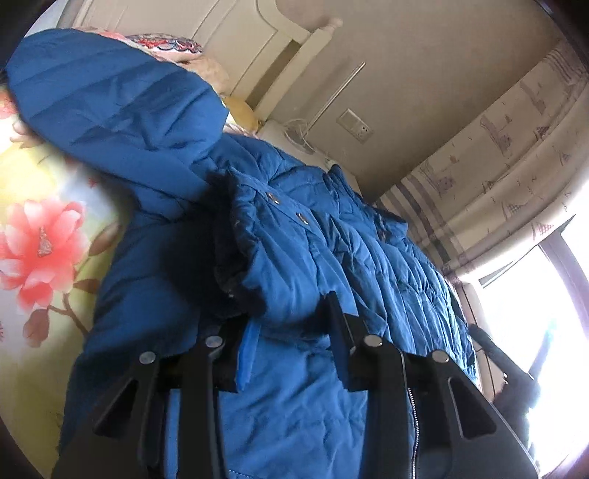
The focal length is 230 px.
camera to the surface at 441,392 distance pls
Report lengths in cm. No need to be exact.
5
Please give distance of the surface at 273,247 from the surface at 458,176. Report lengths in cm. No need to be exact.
95
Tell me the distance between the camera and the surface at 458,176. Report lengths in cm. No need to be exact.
72
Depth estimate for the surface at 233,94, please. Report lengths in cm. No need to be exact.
83
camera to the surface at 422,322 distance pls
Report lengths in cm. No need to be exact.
22
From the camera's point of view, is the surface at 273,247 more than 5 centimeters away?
Yes.
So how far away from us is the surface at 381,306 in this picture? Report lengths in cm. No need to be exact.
16
